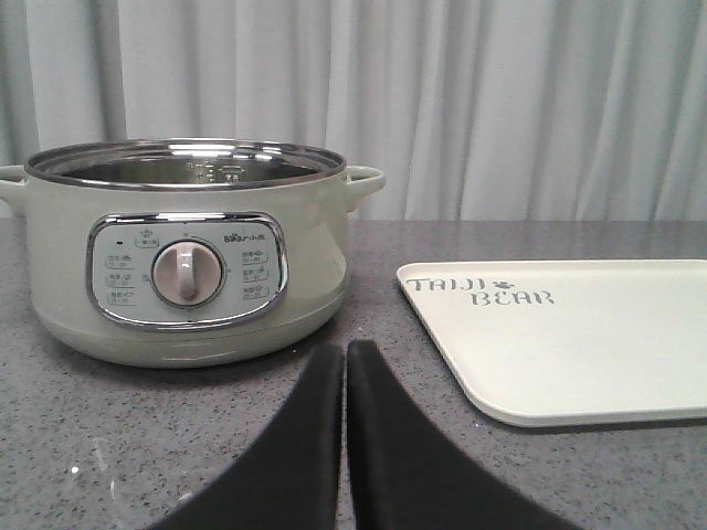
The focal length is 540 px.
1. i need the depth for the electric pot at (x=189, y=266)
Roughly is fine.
~0.32 metres
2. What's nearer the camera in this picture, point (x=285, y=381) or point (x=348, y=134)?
point (x=285, y=381)
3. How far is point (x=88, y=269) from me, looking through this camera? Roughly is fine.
~0.33 metres
